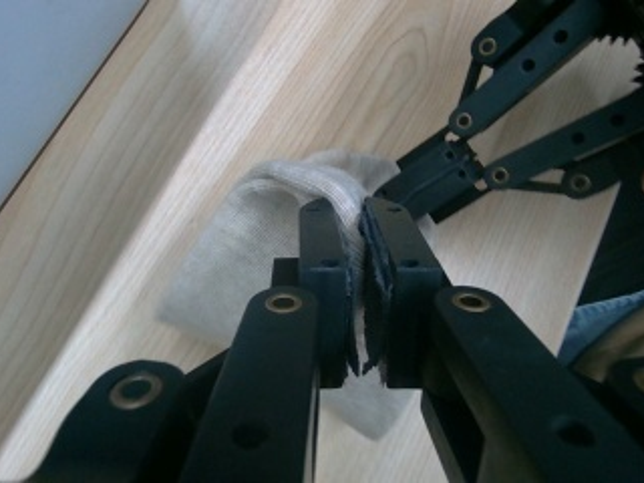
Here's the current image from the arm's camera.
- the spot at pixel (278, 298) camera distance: 7.8 cm
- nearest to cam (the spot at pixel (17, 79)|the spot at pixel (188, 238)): the spot at pixel (17, 79)
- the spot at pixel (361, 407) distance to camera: 16.2 cm
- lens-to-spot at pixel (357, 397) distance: 16.2 cm
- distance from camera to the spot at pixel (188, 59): 17.7 cm
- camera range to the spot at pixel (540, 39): 12.2 cm
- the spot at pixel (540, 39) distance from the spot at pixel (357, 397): 13.0 cm
